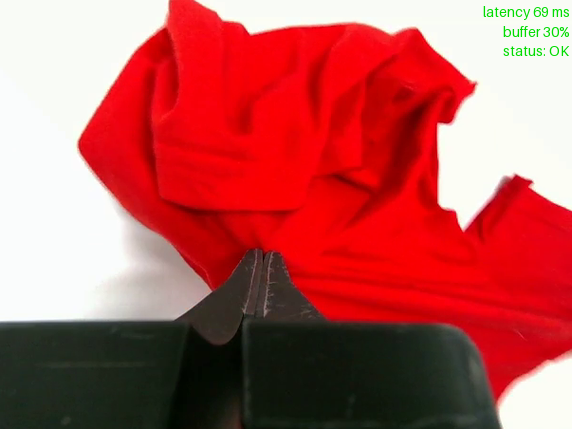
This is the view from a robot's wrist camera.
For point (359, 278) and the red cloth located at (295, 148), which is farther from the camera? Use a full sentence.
Of the pair point (359, 278) and the red cloth located at (295, 148), the one farther out is point (359, 278).
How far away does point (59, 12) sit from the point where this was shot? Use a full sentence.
Relative to the camera, point (59, 12) sits at a depth of 0.189 m.
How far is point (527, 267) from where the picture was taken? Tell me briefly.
Point (527, 267) appears at a camera distance of 0.311 m.
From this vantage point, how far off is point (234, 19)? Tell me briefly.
Point (234, 19) lies at roughly 0.222 m from the camera.
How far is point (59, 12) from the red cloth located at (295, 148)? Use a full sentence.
Point (59, 12) and the red cloth located at (295, 148) are 0.141 m apart.
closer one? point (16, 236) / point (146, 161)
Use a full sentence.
Of point (16, 236) and point (146, 161), nearest the camera position is point (146, 161).
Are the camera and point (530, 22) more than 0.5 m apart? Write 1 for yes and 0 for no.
0
